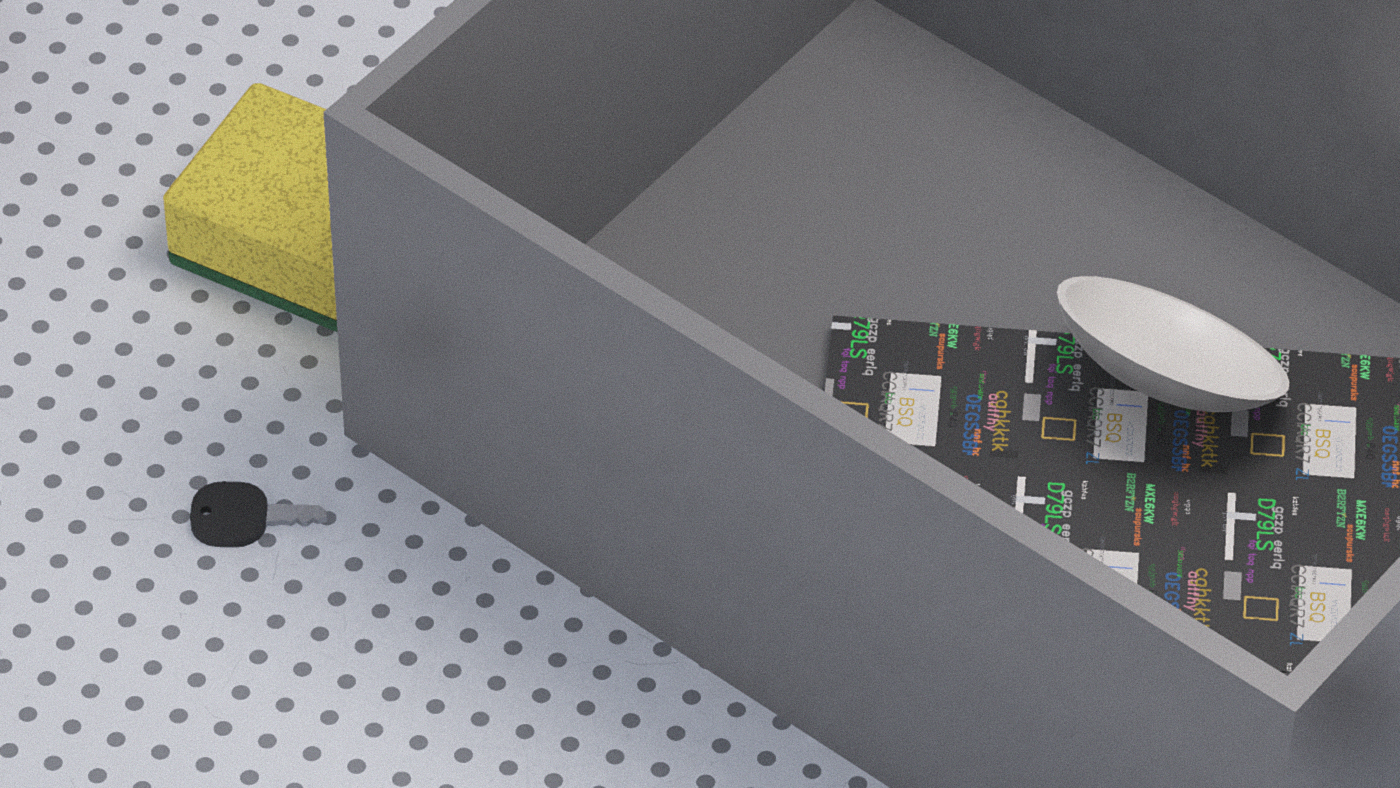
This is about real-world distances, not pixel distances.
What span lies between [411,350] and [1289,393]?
1.050 ft

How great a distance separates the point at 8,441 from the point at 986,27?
0.40m

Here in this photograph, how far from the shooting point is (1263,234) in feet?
6.98

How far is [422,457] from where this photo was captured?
2.04 meters

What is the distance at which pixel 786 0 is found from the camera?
7.076 feet

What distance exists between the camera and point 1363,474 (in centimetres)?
204.2

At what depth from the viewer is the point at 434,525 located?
6.694 feet

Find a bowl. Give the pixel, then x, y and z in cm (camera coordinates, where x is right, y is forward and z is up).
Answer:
(1169, 346), at (17.0, 207.7, 1.7)

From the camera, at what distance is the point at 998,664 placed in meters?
1.87

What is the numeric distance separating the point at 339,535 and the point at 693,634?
0.453 ft

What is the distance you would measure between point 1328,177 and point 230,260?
40.1 cm

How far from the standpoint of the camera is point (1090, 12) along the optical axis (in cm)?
212.1

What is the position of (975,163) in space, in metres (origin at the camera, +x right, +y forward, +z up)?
(0.103, 2.150, 0.086)

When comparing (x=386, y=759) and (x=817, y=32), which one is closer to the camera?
(x=386, y=759)

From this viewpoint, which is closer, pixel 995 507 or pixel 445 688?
pixel 995 507

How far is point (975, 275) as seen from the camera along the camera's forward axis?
2.11 meters

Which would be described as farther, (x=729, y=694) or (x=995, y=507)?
(x=729, y=694)

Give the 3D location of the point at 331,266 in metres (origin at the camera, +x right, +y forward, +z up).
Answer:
(-0.133, 2.071, 0.046)
